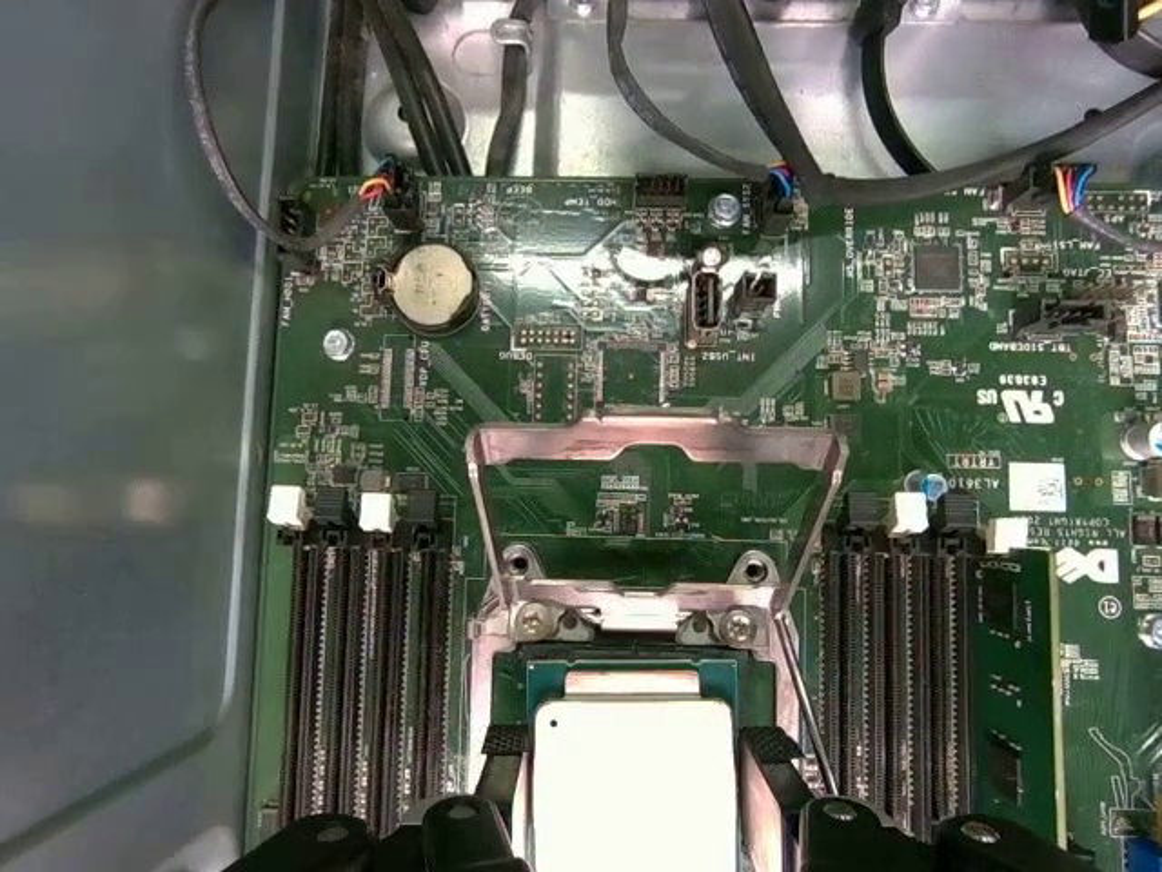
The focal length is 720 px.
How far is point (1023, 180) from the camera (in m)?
0.169
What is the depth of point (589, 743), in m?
0.146
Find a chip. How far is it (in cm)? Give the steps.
Location: (934, 262)
Edge pixels: (914, 267), (961, 267)
Apparent size = 961 - 914 = 47 px
True size ≈ 1.1 cm
Distance = focal length × true size / apparent size = 720 × 1.1 / 47 = 16.9 cm
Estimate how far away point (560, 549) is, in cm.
17.1
